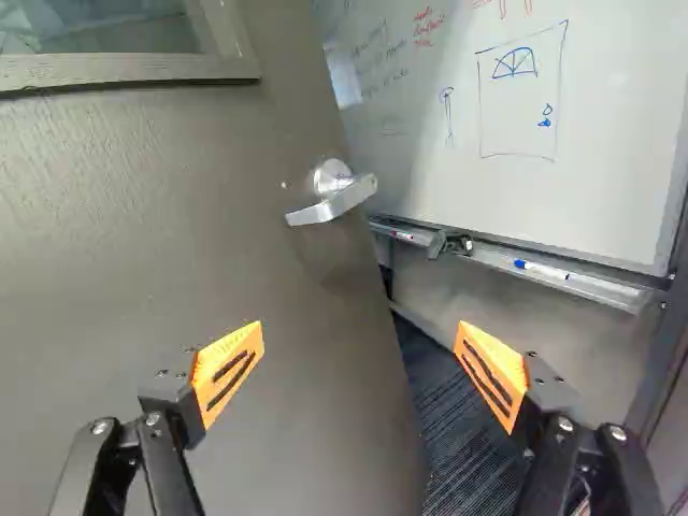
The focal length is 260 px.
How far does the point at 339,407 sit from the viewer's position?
450 millimetres

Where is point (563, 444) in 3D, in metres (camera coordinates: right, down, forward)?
(0.078, 0.066, 0.094)

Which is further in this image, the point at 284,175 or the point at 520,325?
the point at 520,325

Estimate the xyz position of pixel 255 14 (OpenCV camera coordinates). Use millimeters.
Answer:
(-113, -290, 287)

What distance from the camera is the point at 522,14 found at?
1.534ft

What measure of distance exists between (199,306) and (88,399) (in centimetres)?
10.4

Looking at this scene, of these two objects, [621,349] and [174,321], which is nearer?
[174,321]

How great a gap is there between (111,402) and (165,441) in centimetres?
17.9

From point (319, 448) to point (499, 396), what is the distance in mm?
386

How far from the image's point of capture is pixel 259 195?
304mm

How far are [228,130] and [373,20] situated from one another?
82.1cm

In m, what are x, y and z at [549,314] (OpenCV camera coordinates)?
(0.641, 0.152, 0.834)

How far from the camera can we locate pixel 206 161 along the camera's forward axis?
25.5 cm

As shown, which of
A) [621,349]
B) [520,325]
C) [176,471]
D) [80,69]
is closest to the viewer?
[176,471]

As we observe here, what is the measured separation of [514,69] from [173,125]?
638mm

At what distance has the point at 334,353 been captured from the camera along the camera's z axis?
432mm

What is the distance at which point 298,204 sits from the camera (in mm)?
350

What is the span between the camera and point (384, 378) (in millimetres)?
583

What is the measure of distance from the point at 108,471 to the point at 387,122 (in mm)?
1040

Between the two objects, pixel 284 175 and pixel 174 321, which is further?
pixel 284 175

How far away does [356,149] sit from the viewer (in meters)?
1.158

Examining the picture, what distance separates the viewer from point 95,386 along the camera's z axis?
0.197m

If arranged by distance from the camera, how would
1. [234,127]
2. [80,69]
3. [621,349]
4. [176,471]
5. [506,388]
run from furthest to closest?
[621,349], [234,127], [80,69], [506,388], [176,471]
